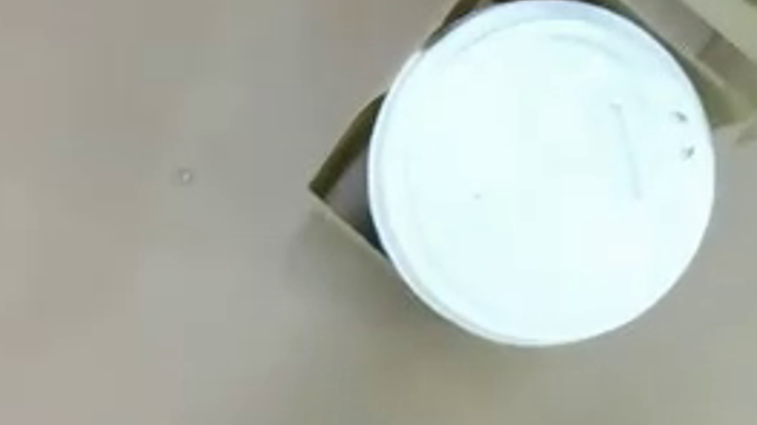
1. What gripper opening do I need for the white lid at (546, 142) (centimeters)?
9.2
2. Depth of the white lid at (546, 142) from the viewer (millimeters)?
266
